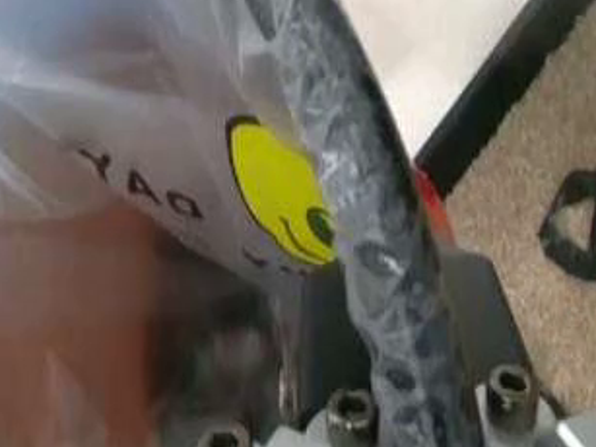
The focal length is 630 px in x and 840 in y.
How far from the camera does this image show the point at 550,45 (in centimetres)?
51.2

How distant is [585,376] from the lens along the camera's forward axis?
428 mm

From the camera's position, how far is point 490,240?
512mm

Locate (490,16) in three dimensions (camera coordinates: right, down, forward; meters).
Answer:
(0.149, -0.120, 0.485)

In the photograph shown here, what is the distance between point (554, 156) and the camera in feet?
1.61

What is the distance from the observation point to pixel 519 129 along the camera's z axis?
52.1 centimetres

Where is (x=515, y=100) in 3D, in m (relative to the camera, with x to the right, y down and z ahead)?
(0.184, -0.078, 0.526)

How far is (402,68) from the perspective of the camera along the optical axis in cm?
48.3

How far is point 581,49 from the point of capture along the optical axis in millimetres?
500

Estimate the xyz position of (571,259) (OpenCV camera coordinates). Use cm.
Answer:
(20.3, 2.0, 45.9)

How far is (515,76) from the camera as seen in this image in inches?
20.29

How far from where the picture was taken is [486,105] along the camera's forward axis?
521mm
